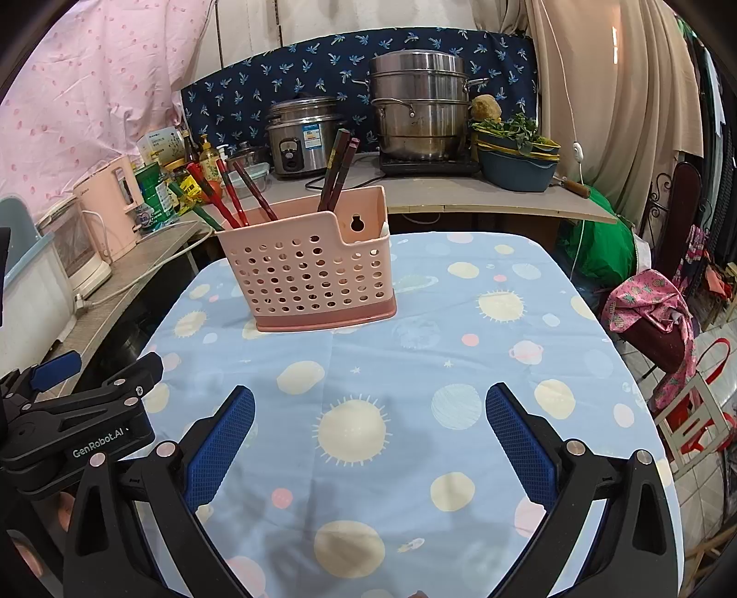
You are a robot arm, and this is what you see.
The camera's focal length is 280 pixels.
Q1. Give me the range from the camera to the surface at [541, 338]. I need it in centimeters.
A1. 28.8 cm

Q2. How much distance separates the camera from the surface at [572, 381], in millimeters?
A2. 238 mm

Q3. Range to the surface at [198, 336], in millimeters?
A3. 358 mm

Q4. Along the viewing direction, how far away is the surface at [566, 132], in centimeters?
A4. 69.7 cm

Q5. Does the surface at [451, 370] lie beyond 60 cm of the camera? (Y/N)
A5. N

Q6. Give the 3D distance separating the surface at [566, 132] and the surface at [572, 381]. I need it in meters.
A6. 0.983 m

